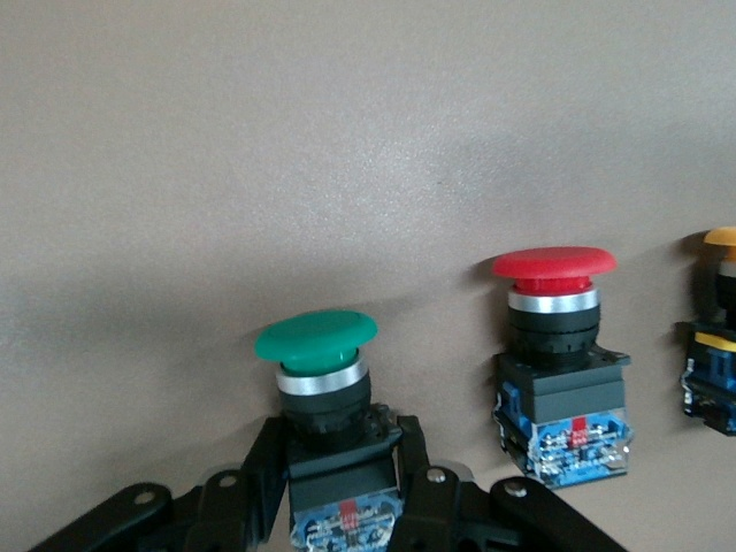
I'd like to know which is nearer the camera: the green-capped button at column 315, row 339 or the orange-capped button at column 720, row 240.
The green-capped button
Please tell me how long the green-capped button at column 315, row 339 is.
Around 36mm
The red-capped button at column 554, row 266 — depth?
Around 136mm
